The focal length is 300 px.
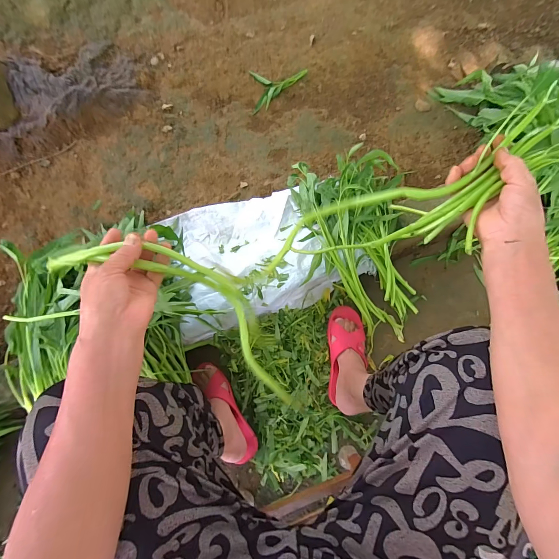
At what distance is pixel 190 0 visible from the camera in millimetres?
1115

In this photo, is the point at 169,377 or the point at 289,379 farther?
the point at 289,379

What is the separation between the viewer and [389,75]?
39.87 inches

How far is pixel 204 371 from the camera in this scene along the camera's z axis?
74.7cm

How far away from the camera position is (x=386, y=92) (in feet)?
3.256

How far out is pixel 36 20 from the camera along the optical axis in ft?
3.345

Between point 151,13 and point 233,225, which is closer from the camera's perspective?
point 233,225

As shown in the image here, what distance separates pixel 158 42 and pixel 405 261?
109.6cm

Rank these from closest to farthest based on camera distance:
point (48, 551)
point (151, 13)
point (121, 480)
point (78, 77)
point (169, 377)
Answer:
point (48, 551) → point (121, 480) → point (169, 377) → point (78, 77) → point (151, 13)

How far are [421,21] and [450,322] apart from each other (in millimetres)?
1084

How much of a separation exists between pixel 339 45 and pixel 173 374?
1169mm

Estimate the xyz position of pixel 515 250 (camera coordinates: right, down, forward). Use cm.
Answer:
(25.2, -3.1, 32.3)

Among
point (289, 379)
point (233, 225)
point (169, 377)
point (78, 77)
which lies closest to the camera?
point (169, 377)

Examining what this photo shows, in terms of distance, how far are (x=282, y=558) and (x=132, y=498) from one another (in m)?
0.177

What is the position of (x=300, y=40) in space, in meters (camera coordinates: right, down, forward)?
(0.075, -0.834, 1.058)

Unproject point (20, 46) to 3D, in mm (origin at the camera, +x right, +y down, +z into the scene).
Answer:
(-846, -764, 993)

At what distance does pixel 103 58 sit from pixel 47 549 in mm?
1226

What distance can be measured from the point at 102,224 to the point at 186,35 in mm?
760

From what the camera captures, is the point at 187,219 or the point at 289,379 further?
the point at 187,219

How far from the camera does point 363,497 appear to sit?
357 mm

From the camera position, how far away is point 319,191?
708mm

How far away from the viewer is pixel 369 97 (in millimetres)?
989

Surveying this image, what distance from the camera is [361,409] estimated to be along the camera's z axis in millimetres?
639
